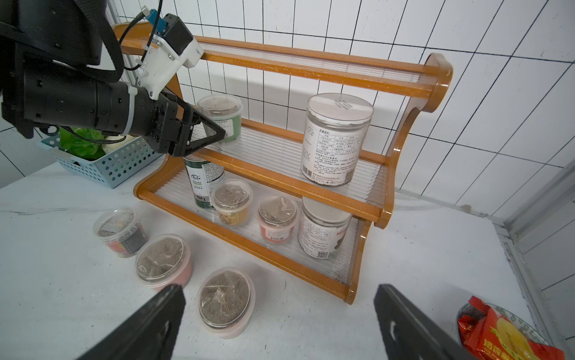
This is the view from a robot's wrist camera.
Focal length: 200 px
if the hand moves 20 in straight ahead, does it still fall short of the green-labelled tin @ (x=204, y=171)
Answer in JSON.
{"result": false}
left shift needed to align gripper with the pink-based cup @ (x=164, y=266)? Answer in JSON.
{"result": true}
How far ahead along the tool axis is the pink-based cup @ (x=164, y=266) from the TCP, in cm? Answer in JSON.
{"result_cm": 15.5}
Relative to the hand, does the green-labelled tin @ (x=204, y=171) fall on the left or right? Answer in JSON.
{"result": "left"}
